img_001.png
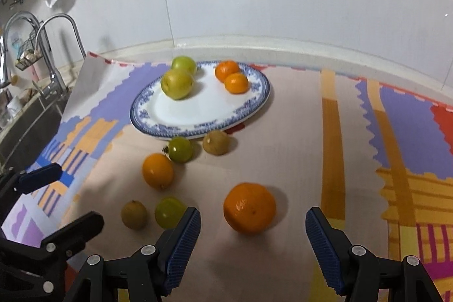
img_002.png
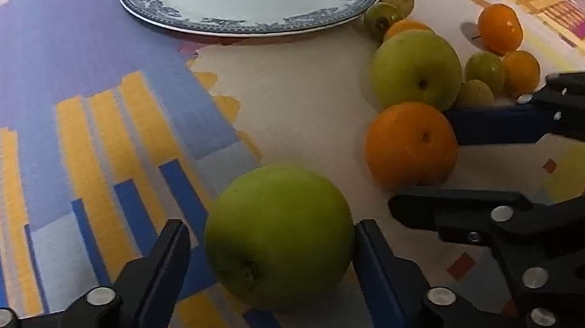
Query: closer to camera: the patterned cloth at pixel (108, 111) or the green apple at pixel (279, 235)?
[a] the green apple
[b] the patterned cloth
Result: a
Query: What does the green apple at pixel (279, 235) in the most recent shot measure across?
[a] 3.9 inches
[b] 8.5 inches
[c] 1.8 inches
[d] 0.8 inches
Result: c
